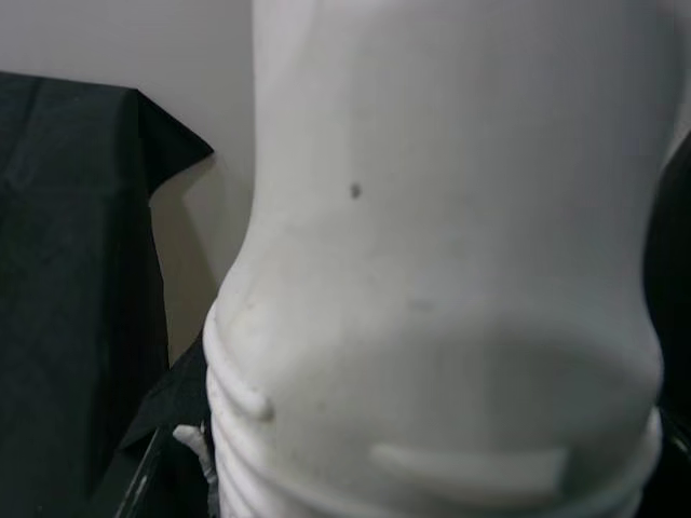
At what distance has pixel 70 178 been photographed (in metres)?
0.341

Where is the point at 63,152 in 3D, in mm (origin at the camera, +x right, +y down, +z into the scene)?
(-236, -89, 362)

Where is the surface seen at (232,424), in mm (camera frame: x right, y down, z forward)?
(-16, 23, 61)

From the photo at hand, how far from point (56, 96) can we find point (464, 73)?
45.8cm

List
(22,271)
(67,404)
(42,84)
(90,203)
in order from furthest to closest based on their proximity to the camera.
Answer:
(42,84) > (90,203) > (22,271) > (67,404)

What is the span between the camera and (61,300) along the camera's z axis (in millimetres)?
261

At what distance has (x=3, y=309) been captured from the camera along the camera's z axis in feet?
0.817

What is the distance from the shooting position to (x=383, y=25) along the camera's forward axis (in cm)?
10.1

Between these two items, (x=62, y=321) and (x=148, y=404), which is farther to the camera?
(x=62, y=321)

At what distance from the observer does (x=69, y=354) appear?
0.238 meters

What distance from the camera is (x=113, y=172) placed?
0.358 metres

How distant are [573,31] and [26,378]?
0.275m

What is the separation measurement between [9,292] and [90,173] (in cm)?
13.0

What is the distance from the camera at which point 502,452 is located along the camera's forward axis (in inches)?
2.08

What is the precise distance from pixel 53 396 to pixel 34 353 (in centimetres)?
3.1

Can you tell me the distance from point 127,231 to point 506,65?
295mm

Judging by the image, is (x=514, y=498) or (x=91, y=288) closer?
(x=514, y=498)

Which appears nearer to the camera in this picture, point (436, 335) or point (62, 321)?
point (436, 335)

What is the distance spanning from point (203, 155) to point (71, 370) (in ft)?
1.173

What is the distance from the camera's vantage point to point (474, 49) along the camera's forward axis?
0.093 metres

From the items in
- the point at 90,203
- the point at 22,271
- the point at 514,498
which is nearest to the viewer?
the point at 514,498

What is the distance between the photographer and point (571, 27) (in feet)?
0.319

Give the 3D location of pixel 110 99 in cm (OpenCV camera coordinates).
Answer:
(-23.6, -15.9, 43.3)
